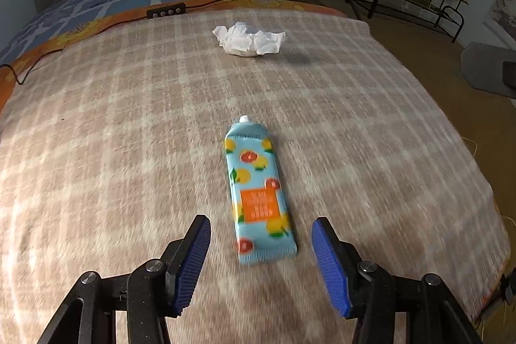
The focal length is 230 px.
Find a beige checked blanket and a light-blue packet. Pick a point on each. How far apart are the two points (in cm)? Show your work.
Beige checked blanket: pixel (109, 158), depth ≈ 16.1 cm
Light-blue packet: pixel (263, 233), depth ≈ 14.4 cm
Gap across the image ≈ 13.5 cm
Depth gap = 16.1 - 14.4 = 1.7 cm
Total distance = √(gap across the image² + depth gap²) = √(13.5² + 1.7²) = 13.6 cm
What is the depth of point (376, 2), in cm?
117.9
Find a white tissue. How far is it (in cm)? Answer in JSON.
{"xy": [240, 39], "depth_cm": 22.6}
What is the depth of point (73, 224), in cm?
12.9
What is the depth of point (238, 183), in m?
0.156
